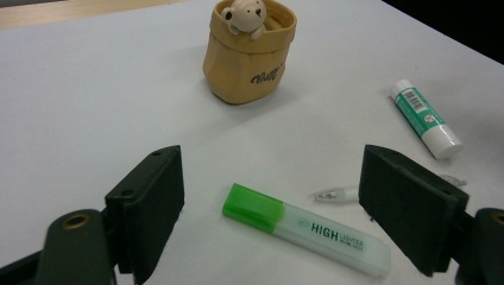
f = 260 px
Please check if the green-capped highlighter near [306, 228]'s width goes beyond 6 cm. (Y/N) N
What's the span of the green-capped highlighter near [306, 228] along its longest direction? Report lengths in cm. Reply in plain English. Roughly 12.1 cm.
Say which is more distant from the camera: the tan pouch near [250, 50] or the green-capped highlighter near [306, 228]. Reply in plain English. The tan pouch is farther.
